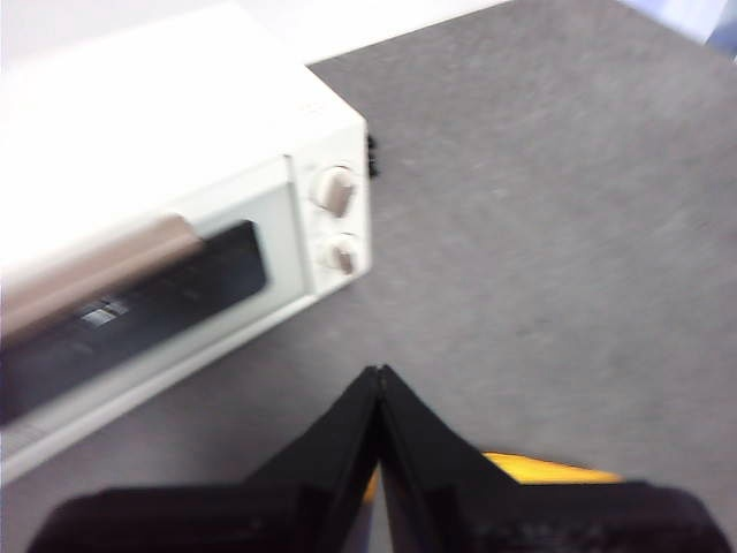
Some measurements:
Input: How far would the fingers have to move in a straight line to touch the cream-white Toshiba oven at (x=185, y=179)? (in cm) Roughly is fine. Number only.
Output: 26
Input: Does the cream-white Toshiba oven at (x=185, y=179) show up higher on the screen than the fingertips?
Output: yes
